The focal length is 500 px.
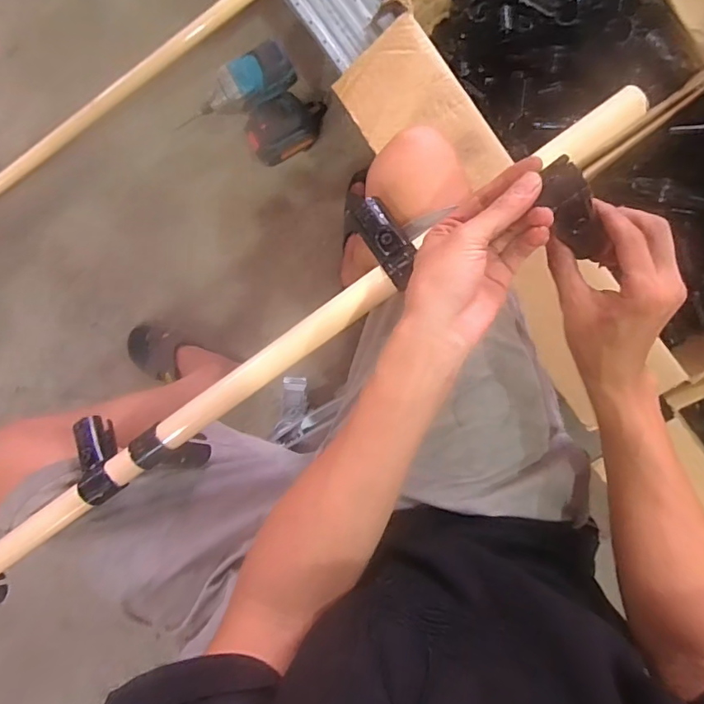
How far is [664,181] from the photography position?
66.6 cm

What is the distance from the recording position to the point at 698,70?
2.136 feet

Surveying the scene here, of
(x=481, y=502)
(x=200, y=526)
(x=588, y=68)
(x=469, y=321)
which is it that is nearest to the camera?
(x=469, y=321)

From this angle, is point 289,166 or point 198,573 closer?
point 198,573

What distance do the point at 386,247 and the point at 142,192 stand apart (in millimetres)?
740

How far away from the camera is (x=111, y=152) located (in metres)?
0.950

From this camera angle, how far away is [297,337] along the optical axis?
1.425 feet

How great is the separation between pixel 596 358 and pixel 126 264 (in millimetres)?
905

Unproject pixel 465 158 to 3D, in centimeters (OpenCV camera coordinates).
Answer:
(13.9, -23.7, 60.5)

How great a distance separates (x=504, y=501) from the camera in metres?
0.441

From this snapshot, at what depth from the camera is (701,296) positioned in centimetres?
70.0

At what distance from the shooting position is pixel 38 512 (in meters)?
0.481

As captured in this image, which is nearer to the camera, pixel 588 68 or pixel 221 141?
pixel 588 68

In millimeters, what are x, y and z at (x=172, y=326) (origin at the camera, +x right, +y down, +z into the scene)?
(-347, -50, 969)

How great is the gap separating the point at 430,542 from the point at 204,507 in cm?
23.5

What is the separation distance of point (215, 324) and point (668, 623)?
2.682 feet

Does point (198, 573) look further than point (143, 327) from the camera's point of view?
No

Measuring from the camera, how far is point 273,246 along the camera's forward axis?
0.946 meters

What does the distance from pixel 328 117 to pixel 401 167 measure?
1.791 feet

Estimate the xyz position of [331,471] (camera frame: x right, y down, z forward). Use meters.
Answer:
(-0.014, 0.082, 0.349)

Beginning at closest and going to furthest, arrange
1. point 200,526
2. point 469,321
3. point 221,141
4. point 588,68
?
point 469,321 → point 200,526 → point 588,68 → point 221,141

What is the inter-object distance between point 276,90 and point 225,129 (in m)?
0.237

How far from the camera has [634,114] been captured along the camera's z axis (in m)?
0.384
